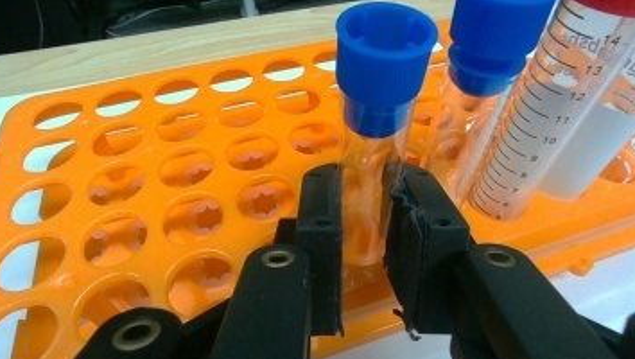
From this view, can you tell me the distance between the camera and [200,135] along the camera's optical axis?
143 mm

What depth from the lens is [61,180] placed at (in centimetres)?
13.1

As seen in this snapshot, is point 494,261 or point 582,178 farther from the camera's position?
point 582,178

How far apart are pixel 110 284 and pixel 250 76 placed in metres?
0.100

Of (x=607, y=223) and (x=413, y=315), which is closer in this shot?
(x=413, y=315)

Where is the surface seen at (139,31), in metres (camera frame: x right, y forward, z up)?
(-0.707, 1.564, 0.587)

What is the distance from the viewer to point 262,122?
0.146m

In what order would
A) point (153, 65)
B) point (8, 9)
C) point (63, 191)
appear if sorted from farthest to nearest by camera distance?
point (8, 9)
point (153, 65)
point (63, 191)

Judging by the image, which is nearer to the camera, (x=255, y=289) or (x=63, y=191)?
(x=255, y=289)

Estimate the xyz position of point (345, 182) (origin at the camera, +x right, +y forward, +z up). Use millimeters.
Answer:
(6, 78, -1)

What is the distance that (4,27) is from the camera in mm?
1055

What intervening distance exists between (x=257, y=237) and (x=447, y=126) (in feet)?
0.208

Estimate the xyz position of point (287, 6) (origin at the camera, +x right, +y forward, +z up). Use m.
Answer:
(-0.125, 1.670, 0.737)

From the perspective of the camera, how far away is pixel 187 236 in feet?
0.392

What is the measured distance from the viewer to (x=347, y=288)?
0.092 meters

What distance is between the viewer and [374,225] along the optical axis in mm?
84

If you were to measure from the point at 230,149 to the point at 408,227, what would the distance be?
0.265 feet

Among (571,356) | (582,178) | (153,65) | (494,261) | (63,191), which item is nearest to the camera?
(571,356)

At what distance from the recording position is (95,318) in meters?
0.106

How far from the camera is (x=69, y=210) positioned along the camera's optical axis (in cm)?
12.3

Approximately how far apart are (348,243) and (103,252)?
78 millimetres

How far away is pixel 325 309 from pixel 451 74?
5.2 cm

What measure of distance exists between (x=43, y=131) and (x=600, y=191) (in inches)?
7.65
